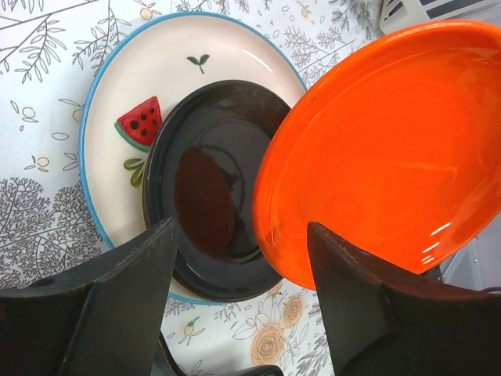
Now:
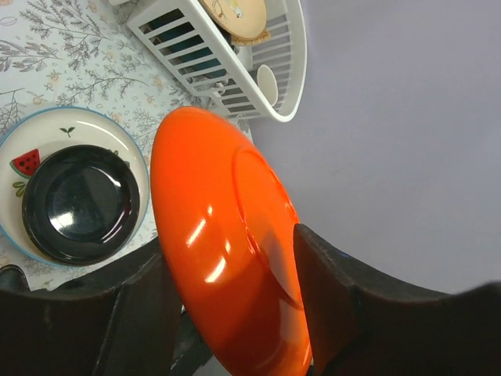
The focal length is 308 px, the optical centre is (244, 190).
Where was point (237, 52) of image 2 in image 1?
out of view
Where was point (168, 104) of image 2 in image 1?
[329, 20]
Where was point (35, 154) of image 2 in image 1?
[153, 106]
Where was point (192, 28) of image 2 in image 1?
out of view
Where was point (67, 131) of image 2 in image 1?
[199, 62]
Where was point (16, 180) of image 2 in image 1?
[129, 156]
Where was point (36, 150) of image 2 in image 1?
[154, 99]
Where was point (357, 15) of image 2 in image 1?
out of view
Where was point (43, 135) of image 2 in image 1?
[162, 69]
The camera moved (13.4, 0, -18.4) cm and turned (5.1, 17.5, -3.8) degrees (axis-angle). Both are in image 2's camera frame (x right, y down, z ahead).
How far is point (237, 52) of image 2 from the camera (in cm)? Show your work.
Same point in image 1: out of view, so can't triangulate
Depth ~ 66.2 cm
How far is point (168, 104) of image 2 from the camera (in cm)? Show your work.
Same point in image 1: (329, 20)
Lens distortion: small
With the camera's turn undone = (329, 20) rotated by (-5.1, -17.5, 3.8) degrees = (241, 62)
Parallax in x = 241 - 168 = 73 px
Pixels from centre = 241 - 244 = -3 px
Depth = (focal length * move right - pixels from centre * move ahead) / parallax = (308 * 13.4 - (-3) * (-18.4)) / 73 = (4127.2 - 55.2) / 73 = 4072 / 73 = 55.8 cm
